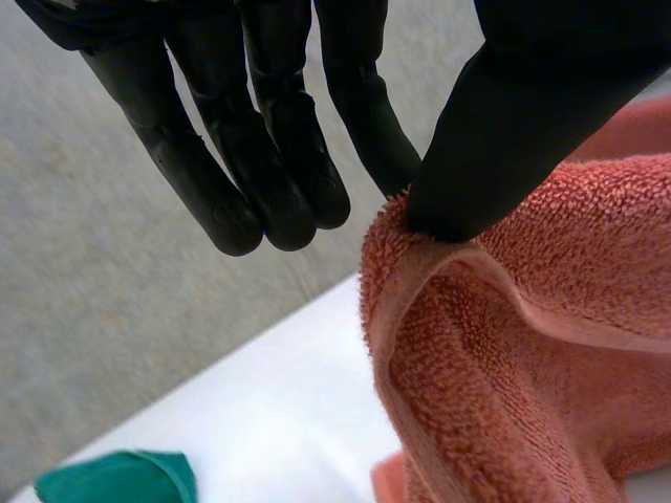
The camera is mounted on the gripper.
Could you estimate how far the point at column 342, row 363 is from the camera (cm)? I'd estimate 54.6 cm.
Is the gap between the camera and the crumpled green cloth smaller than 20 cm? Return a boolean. false
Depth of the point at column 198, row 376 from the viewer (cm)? It's 68.5 cm away.
